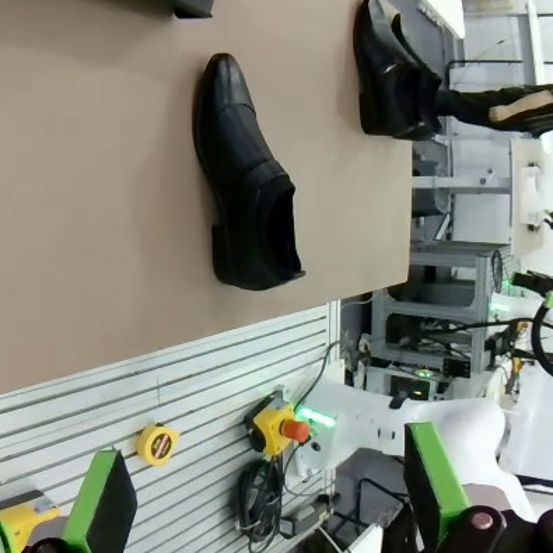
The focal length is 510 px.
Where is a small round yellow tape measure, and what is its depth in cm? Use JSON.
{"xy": [156, 443], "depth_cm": 72.6}
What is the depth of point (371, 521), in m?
3.39
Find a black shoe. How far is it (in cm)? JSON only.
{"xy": [252, 234], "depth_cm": 54.2}
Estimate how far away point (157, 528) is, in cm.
76.6
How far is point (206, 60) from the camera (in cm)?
54.5
